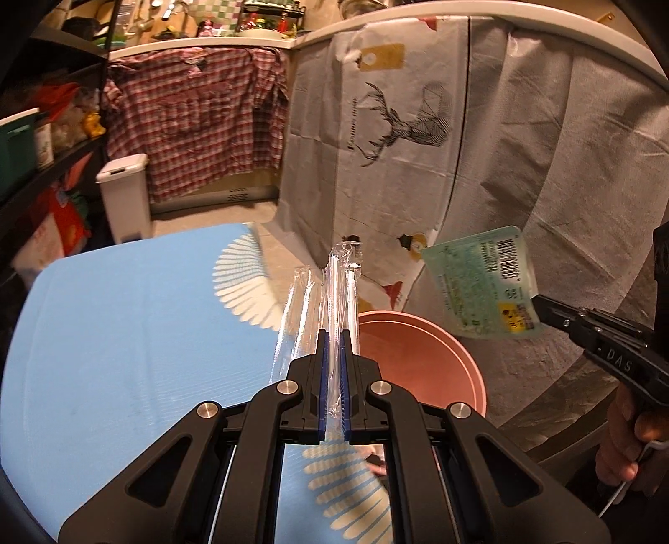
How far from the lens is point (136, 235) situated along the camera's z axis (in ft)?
2.60

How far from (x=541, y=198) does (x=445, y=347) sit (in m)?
0.27

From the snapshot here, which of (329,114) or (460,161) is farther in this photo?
(329,114)

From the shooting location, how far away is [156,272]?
0.32m

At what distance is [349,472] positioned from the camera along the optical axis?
172 millimetres

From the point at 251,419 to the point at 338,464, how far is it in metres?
0.17

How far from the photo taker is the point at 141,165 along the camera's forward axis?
663 mm

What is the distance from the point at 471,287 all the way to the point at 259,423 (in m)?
0.19

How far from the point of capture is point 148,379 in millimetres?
198

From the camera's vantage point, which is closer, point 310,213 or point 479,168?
point 479,168

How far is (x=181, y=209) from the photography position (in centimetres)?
108.7

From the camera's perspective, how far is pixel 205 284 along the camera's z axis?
0.33 metres

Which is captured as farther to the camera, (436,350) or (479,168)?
(436,350)

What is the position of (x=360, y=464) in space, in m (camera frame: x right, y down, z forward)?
(0.022, 0.168, 0.179)

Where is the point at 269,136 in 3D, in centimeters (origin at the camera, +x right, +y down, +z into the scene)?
(-29.9, -61.5, 102.6)

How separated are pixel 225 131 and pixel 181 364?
3.367 feet

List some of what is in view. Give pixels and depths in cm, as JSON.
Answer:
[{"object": "green foil pouch", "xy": [481, 280], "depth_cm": 18.4}, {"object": "pink trash bin", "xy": [423, 355], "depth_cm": 40.1}]

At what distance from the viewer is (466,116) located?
324 millimetres
